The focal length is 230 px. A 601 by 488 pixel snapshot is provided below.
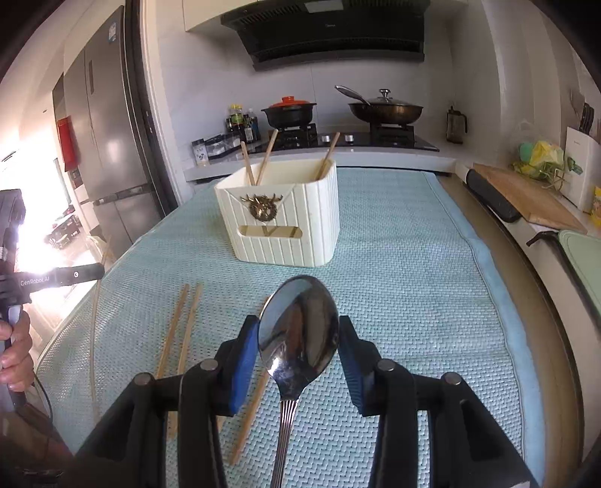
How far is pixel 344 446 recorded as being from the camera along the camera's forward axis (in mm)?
137

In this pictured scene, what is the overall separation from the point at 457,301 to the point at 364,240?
0.580 ft

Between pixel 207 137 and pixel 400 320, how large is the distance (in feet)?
3.630

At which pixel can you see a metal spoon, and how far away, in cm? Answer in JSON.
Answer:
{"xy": [298, 330], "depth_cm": 10.6}

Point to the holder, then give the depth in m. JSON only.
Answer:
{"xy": [282, 222], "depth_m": 0.288}

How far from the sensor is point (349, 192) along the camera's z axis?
52.7cm

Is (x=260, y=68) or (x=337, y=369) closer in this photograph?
(x=337, y=369)

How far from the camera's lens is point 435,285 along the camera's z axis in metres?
0.261

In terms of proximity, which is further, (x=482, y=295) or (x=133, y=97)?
(x=133, y=97)

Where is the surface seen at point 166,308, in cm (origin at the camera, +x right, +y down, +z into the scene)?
(-18.9, 7.1, 29.3)

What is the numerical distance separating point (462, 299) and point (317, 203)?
0.723 ft

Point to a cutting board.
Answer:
[526, 195]

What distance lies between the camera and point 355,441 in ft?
0.458

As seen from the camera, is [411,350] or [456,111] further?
[456,111]

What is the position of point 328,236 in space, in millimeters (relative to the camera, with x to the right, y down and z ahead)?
(41, -31, 301)

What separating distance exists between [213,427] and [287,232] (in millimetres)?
264

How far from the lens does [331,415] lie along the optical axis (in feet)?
0.534

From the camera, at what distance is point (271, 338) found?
0.106m

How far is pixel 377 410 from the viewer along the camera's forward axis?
60 mm

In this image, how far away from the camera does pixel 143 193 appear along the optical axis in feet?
2.905
